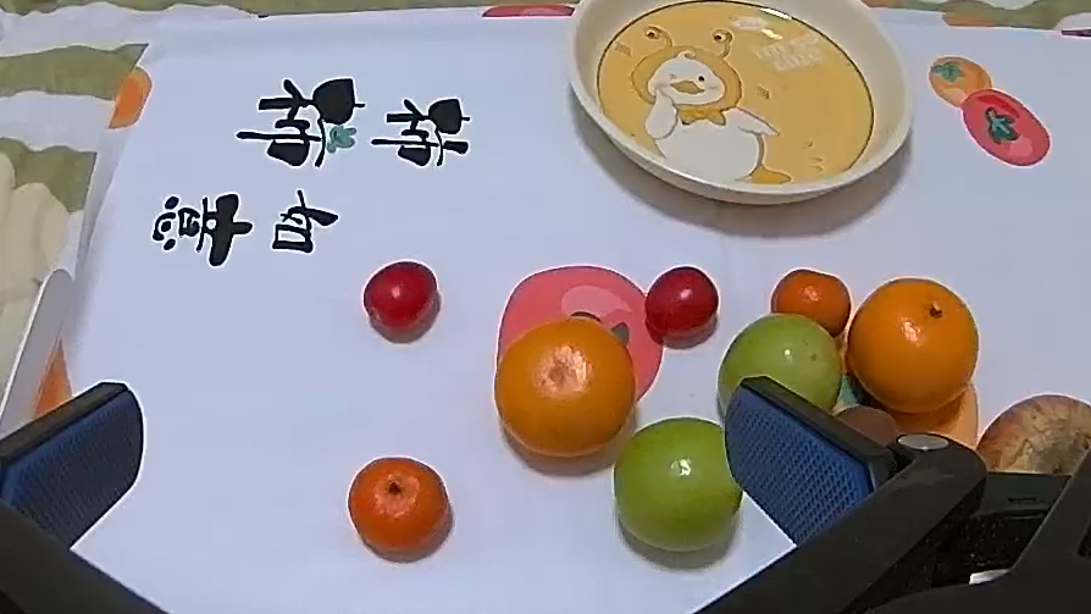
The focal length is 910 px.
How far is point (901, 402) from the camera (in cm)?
34.9
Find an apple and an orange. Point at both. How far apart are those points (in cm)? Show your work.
Apple: pixel (674, 479), depth ≈ 31.7 cm
Orange: pixel (565, 380), depth ≈ 35.1 cm
Offset in the image plane ≈ 4.9 cm
Depth offset = 35.1 − 31.7 = 3.4 cm
Straight-line distance = √(offset in the image plane² + depth offset²) = √(4.9² + 3.4²) = 6.0 cm
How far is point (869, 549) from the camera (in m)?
0.074
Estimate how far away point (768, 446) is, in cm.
12.3
